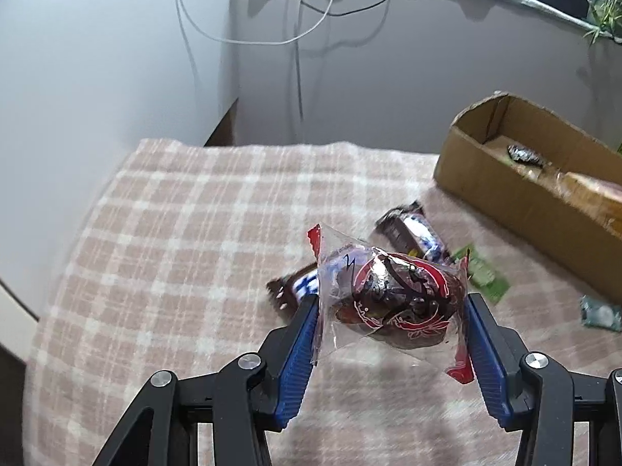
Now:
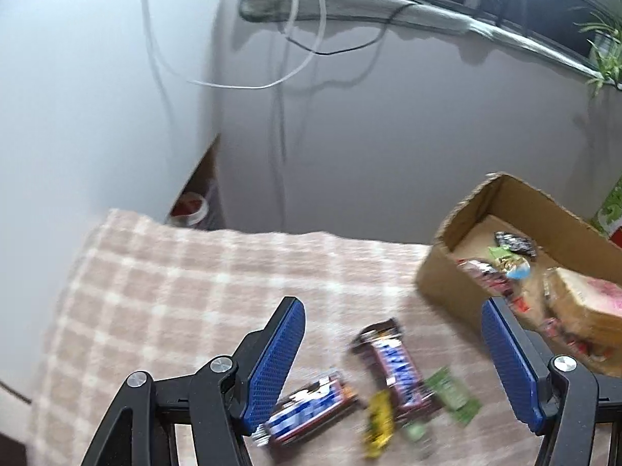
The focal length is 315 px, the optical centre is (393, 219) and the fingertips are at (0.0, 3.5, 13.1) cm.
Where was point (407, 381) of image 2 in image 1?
[434, 250]
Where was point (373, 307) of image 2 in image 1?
[396, 197]
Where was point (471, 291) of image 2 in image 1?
[491, 170]
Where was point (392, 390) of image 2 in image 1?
[419, 255]
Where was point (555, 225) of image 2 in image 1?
[562, 139]
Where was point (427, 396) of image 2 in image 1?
[455, 266]
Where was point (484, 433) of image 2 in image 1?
[517, 312]
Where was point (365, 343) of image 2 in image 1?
[392, 218]
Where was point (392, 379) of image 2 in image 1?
[420, 248]
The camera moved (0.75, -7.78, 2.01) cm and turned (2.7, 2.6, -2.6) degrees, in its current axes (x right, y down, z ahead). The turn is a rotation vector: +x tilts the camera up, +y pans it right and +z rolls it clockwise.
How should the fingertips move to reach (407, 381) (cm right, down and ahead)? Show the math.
Same point in image 1: (434, 250)
Lens distortion: too large to triangulate
Estimated depth: about 18.9 cm
Right of the camera: about 0.9 cm
Down from the camera: about 10.7 cm
Offset = (right, down, depth) - fingertips = (0.9, 10.7, 18.9) - (0.0, 3.5, 13.1) = (0.9, 7.2, 5.8) cm
Would the fingertips close on that exact spot? no
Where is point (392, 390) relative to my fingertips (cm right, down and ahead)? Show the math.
Same point in image 1: (419, 255)
Lens distortion: too large to triangulate
Estimated depth: about 18.3 cm
Right of the camera: about -0.1 cm
Down from the camera: about 11.1 cm
Offset = (right, down, depth) - fingertips = (-0.1, 11.1, 18.3) - (0.0, 3.5, 13.1) = (-0.1, 7.6, 5.2) cm
Would the fingertips close on that exact spot? no
